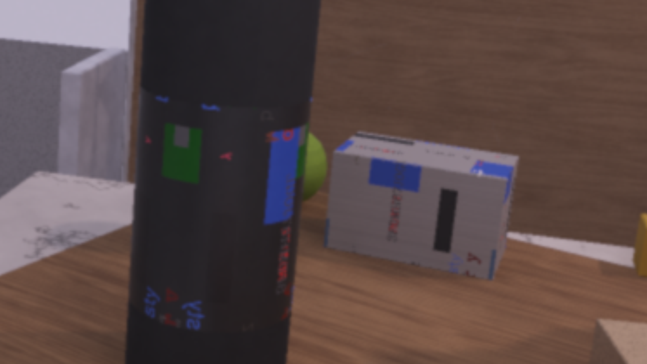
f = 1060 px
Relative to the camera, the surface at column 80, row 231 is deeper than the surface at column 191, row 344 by 24.2 centimeters.
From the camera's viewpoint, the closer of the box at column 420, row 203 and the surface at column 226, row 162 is the surface at column 226, row 162.
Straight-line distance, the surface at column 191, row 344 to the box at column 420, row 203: 27.3 centimeters.
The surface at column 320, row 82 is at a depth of 122.2 centimeters.
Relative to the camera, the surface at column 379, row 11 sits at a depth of 119.5 centimeters.
